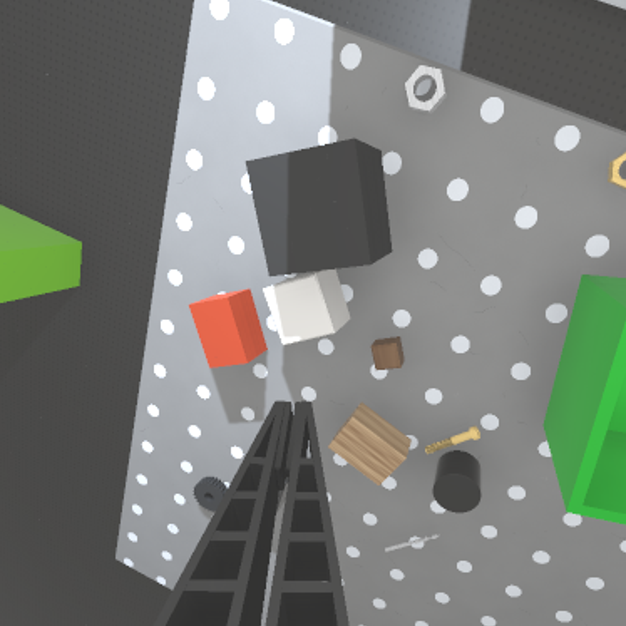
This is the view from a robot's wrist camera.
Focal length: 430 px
The gap from the gripper tips to the nut at pixel (414, 84) is around 20.1 cm.
To center on the bolt, the arm must translate right.
Taken left-right from the claw, the cube at pixel (322, 208) is located 0.1 cm right.
To be in line with the block at pixel (370, 444), the fingertips should slide 2.9 cm right.
For the fingers to line up with the block at pixel (228, 328), the hand should shift 6.8 cm left.
The forward offset of the bolt from the gripper's fingertips along the gripper's axis is 11.0 cm.
Of the surface at (523, 317) and the block at pixel (307, 307), the fingertips are closer to the block at pixel (307, 307).
